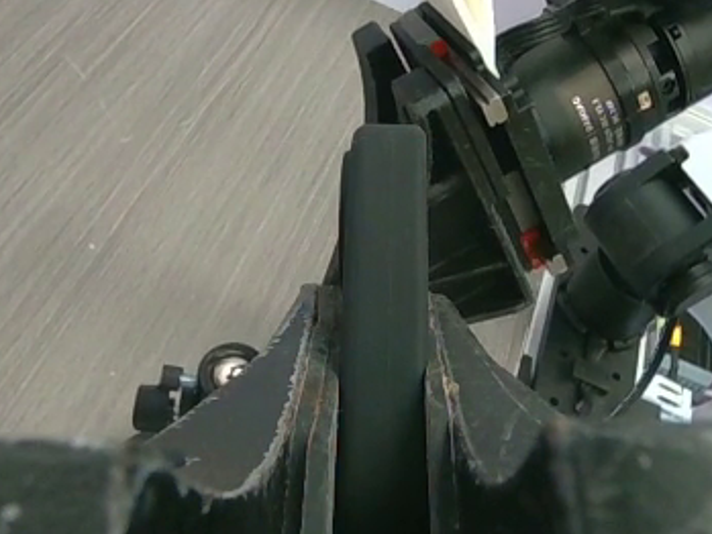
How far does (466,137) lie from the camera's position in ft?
0.82

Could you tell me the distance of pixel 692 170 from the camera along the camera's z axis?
1.535 feet

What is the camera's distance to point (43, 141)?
55.8cm

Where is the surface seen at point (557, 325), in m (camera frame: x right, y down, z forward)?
(0.142, 0.040, 0.562)

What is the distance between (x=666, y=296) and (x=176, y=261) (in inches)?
12.21

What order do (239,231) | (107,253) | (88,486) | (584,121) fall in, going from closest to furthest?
(88,486), (584,121), (107,253), (239,231)

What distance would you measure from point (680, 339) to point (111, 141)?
444 mm

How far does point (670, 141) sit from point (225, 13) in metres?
0.40

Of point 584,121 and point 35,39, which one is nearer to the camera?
point 584,121

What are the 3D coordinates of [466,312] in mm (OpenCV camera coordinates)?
(42, 17, 304)

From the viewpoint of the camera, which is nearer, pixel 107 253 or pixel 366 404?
pixel 366 404

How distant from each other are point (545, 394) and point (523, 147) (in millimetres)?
317

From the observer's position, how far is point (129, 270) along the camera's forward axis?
51.7 centimetres

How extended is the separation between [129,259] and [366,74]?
28.6 cm

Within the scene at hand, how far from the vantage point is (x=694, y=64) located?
10.36 inches

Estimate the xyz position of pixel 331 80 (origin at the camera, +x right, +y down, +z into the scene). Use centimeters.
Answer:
(-2.0, -15.7, 66.5)

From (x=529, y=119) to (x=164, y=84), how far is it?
0.43 m

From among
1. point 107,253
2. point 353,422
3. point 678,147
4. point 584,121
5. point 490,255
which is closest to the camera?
point 353,422

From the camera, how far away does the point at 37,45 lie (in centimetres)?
60.7

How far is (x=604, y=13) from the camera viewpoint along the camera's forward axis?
0.26m

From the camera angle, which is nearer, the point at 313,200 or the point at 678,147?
the point at 678,147

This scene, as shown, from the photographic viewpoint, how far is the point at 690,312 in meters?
0.62

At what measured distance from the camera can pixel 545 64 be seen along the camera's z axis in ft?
0.86
